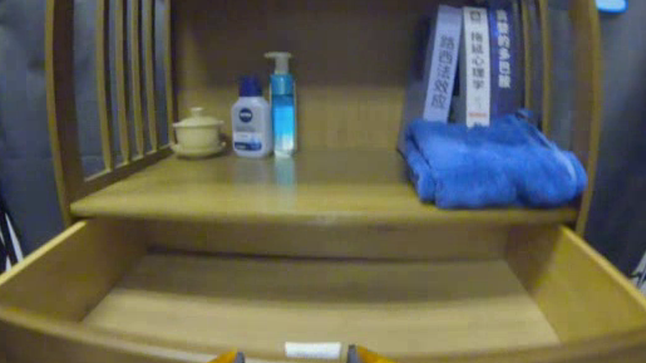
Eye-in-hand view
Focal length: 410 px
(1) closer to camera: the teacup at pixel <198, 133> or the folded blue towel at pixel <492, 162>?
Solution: folded blue towel
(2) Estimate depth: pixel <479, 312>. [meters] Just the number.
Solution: 0.40
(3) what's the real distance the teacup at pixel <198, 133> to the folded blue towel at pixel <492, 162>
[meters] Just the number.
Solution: 0.45
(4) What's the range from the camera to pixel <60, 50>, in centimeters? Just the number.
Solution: 36
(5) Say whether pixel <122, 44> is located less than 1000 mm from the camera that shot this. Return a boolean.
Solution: true
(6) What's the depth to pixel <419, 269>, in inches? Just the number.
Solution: 19
